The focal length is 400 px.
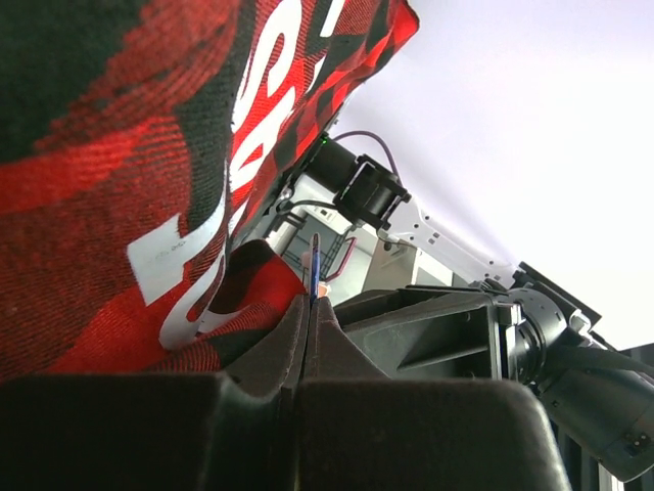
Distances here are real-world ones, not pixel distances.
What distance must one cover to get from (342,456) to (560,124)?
2.662 ft

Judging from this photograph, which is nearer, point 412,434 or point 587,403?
point 412,434

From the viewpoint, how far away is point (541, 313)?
0.27 meters

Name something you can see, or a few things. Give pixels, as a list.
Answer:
- brooch [316,261]

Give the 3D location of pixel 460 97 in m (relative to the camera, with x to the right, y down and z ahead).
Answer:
(0.240, -0.281, 0.731)

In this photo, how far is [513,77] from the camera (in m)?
0.67

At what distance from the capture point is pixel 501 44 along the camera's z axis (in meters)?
0.65

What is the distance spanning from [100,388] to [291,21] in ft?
0.30

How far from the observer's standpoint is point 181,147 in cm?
6.4

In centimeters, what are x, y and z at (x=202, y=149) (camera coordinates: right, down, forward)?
(-2.2, -1.7, 6.9)

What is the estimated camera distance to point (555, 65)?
0.64 meters

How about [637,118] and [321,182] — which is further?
[637,118]

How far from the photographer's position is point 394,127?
0.82m

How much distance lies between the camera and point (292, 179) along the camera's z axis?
553mm

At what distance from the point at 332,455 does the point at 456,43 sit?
0.77m

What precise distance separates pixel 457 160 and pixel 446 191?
83mm

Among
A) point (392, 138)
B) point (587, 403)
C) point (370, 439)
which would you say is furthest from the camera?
point (392, 138)

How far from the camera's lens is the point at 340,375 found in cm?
7.5
